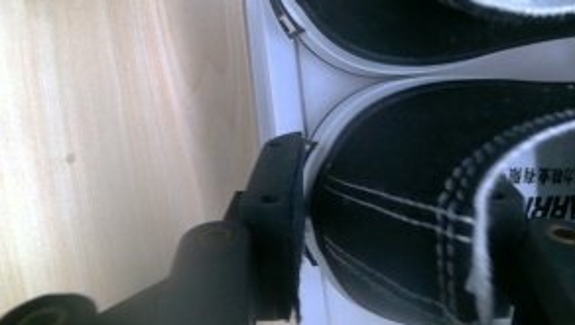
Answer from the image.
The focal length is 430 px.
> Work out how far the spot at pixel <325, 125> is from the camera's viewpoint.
Around 13.7 centimeters.
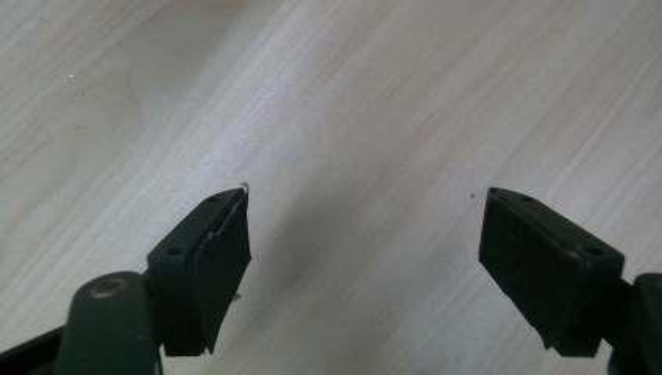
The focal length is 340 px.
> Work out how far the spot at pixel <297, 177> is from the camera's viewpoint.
Around 14.3 centimeters.
